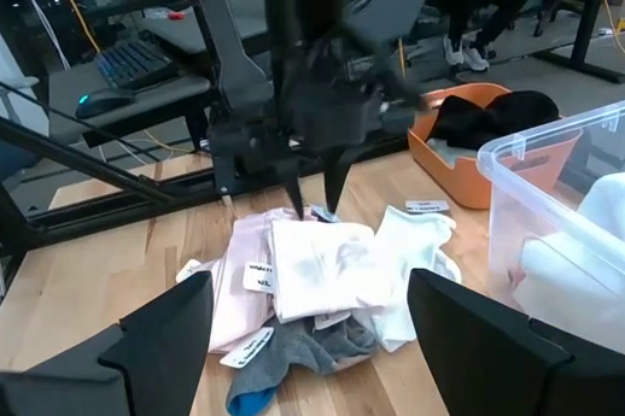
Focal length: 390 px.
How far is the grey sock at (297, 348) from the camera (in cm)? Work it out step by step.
True size ≈ 12.2 cm
Endpoints: (231, 383), (353, 320)
Size in the image = √((353 - 231)² + (383 - 320)²) = 137 px
Depth = focal length × true size / size in the image = 390 × 12.2 / 137 = 34.7 cm
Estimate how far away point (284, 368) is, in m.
0.33
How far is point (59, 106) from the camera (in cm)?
89.9
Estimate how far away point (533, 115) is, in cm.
47.0
